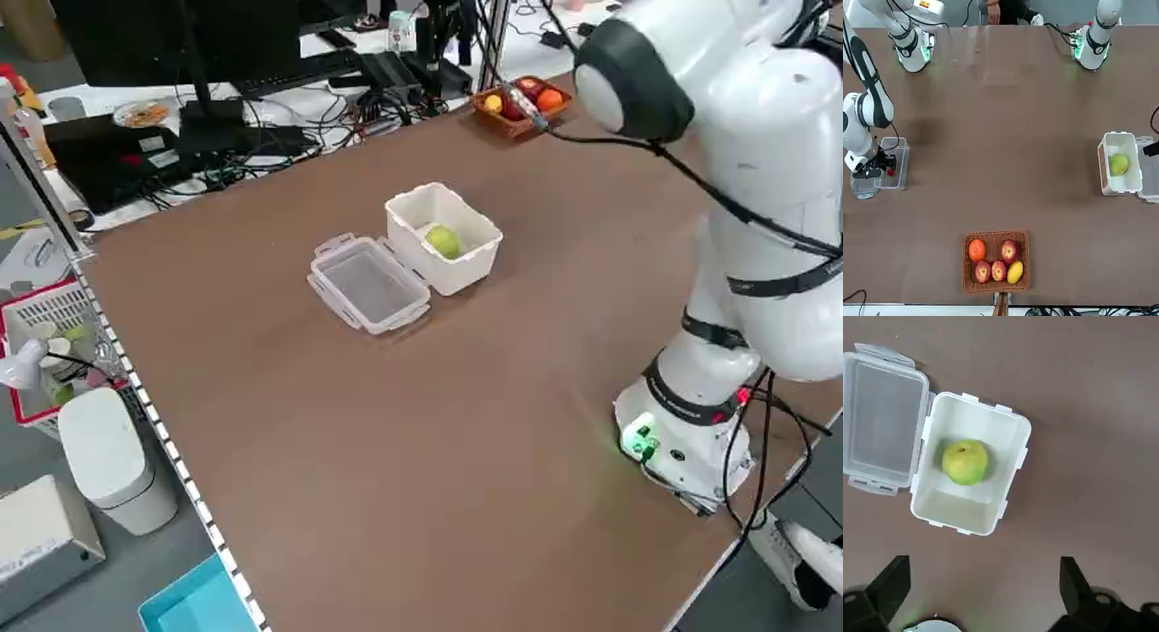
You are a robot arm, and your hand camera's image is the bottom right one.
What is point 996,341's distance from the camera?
16.91 inches

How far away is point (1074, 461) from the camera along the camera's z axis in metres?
0.51

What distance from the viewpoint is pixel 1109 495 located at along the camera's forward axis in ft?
1.76

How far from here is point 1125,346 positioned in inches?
17.02

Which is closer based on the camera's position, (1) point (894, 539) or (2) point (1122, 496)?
(2) point (1122, 496)

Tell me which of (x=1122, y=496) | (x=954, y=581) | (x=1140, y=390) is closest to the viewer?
(x=1140, y=390)

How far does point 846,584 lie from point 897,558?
0.64 m

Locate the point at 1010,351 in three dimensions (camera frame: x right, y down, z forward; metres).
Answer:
(0.016, -0.208, 0.436)

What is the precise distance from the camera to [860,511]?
550 millimetres

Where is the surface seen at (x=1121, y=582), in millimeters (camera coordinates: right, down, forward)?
(298, 267, 622)

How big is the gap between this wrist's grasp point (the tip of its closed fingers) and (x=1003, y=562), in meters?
0.47

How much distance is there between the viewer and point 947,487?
525 millimetres

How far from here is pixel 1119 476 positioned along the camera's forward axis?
519 millimetres

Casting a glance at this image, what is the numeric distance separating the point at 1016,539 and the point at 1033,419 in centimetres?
26.9

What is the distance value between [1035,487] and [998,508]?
127 millimetres

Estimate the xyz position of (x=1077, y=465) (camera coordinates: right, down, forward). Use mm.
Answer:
(153, -18, 510)

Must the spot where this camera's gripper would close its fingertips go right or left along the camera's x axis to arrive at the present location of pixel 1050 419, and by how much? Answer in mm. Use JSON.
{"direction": "right", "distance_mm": 100}

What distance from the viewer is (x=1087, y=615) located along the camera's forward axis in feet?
0.28

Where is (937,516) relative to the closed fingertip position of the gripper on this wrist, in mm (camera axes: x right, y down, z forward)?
(-104, 23, 298)

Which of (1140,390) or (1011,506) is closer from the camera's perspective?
(1140,390)

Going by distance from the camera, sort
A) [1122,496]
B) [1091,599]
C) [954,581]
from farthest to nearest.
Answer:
[954,581]
[1122,496]
[1091,599]

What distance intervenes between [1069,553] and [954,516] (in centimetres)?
29.3

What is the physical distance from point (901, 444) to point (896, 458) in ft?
0.10

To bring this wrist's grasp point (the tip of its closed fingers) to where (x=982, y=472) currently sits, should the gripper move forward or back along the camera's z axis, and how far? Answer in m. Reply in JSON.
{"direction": "forward", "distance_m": 0.267}

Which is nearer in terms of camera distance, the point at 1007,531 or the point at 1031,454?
the point at 1031,454

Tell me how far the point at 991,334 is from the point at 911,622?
71.4 cm

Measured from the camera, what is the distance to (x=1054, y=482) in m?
0.52
